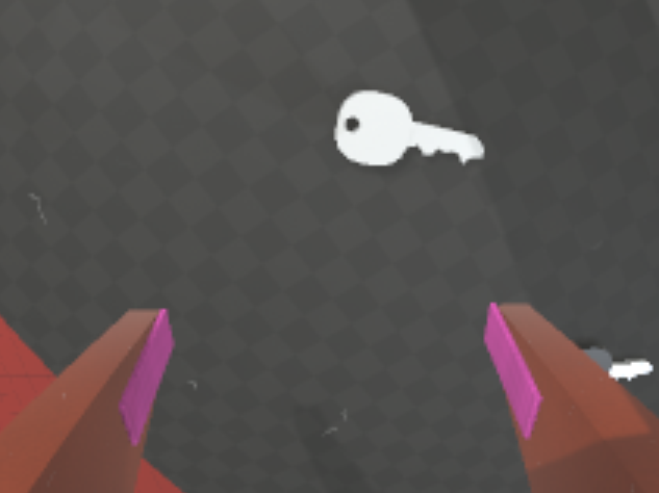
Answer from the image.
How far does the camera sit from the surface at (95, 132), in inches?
5.3 in

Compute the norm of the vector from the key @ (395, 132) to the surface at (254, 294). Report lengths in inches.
2.4 in

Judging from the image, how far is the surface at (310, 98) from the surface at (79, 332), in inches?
4.1 in

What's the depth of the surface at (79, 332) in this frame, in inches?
6.3 in

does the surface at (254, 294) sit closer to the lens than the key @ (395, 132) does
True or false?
false

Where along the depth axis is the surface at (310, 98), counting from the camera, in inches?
5.2 in

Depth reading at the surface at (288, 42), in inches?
5.0 in

